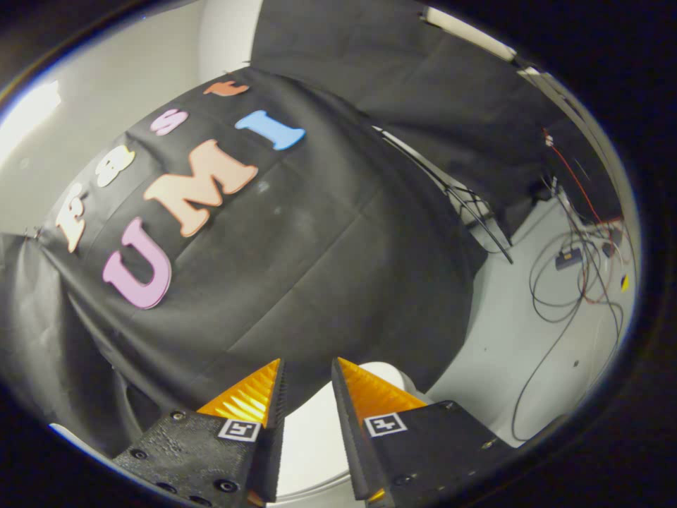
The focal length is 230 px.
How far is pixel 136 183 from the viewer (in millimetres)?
627

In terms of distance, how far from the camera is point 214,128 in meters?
0.729

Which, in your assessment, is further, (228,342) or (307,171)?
(307,171)

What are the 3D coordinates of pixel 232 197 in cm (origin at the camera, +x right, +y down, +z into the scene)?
(-34.8, -22.2, 67.8)

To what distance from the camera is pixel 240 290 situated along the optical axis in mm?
610

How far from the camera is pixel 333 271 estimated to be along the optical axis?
0.658m

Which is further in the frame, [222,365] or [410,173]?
[410,173]

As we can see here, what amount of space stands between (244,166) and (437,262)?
2.554 feet

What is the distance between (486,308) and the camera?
614mm

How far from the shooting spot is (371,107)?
3.000ft

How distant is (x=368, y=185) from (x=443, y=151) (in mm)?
552

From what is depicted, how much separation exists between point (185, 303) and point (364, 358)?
22.96 inches

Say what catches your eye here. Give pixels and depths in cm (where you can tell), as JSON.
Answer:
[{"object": "draped black cloth wall", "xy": [304, 268], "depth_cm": 65.0}, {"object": "smooth white rounded toilet lid", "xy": [311, 438]}]

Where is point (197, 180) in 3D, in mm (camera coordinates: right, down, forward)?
(-501, -315, 665)

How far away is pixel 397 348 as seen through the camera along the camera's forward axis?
23.50 inches

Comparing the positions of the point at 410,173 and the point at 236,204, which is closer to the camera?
the point at 236,204

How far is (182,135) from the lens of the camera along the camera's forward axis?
69.3 cm

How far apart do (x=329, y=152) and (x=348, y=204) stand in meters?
0.253
